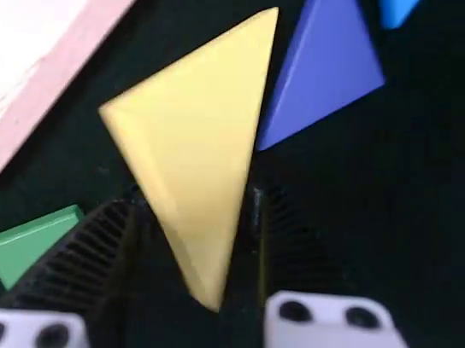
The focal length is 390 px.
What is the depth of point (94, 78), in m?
0.131
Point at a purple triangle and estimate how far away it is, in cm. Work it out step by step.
Location: (328, 67)
Opposite edges: (289, 46), (384, 80)
Span in pixels = sqrt((384 - 289)^2 + (80 - 46)^2) = 101 px
Actual span: about 3.7 cm
Depth = focal length * actual span / span in pixels = 390 * 3.7 / 101 = 14.3 cm
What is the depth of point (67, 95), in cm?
13.2
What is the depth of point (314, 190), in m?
0.153
